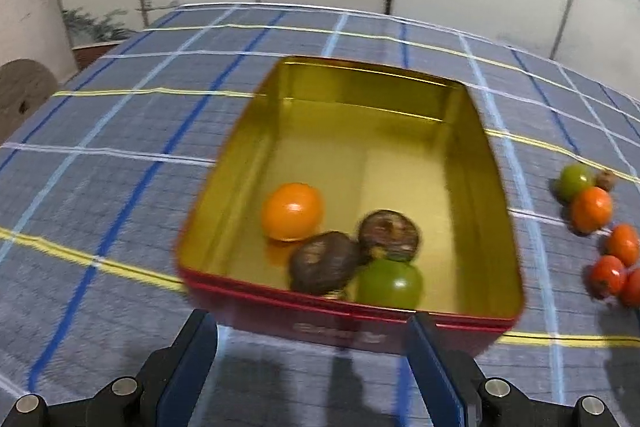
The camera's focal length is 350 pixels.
<question>What width must the gripper clear to close on the orange fruit at (293,210)?</question>
<answer>I'd put it at 3.7 cm.</answer>
<question>For the green fruit at (389,283) and the orange fruit at (293,210), whose distance to the camera is larger?</question>
<answer>The more distant is the orange fruit.</answer>
